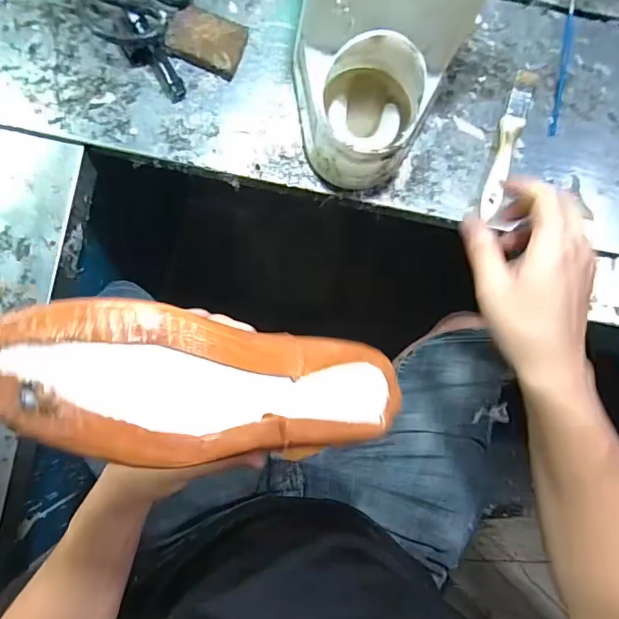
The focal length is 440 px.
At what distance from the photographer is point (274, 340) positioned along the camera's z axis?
288 mm

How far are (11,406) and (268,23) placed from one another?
0.431 m

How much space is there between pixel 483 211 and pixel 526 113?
108mm

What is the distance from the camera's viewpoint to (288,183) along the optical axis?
44.8 cm

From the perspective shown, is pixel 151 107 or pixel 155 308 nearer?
pixel 155 308

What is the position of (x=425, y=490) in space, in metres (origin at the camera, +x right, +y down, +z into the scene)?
(0.146, 0.232, 0.559)

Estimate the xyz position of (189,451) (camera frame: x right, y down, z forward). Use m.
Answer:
(-0.068, 0.080, 0.238)

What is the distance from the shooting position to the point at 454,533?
0.552 m

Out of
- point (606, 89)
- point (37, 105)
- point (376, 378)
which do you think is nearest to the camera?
point (376, 378)

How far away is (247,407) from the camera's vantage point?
27.2 centimetres

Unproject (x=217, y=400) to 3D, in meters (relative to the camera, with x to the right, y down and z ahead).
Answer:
(-0.057, 0.057, 0.264)

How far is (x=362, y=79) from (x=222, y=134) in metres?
0.144

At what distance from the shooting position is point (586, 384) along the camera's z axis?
0.357 metres

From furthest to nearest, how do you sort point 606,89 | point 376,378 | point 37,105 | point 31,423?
1. point 606,89
2. point 37,105
3. point 376,378
4. point 31,423

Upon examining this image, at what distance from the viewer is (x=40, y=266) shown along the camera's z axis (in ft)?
1.361

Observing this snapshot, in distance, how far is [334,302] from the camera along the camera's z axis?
3.545ft

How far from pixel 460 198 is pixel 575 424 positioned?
242 millimetres

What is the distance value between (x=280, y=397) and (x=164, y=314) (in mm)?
92

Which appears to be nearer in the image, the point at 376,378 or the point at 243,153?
the point at 376,378

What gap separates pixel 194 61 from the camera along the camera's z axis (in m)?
0.449

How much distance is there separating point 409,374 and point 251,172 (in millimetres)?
370

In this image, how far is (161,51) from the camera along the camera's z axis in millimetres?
443

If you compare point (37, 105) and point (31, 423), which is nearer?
point (31, 423)
